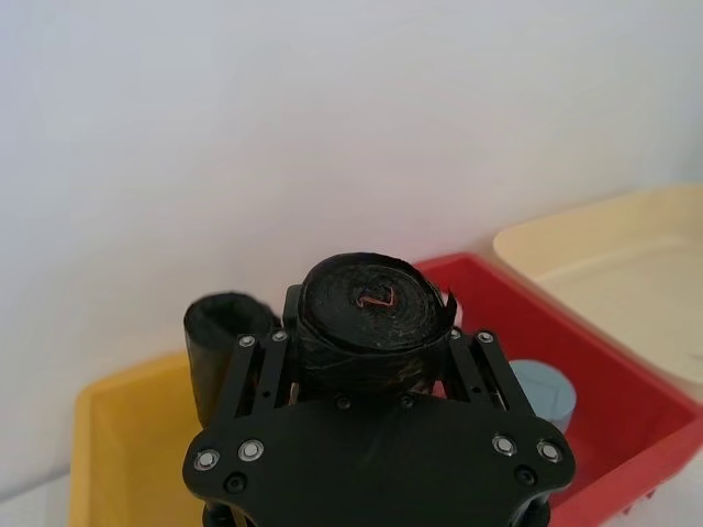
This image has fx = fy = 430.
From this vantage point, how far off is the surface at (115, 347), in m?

0.297 m

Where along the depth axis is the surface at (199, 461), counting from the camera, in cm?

10.1 cm

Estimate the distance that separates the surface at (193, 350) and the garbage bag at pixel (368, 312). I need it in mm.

106 mm

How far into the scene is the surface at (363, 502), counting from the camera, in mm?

91 mm

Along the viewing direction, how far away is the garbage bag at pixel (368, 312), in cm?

14.5 cm

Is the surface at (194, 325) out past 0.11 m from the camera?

yes

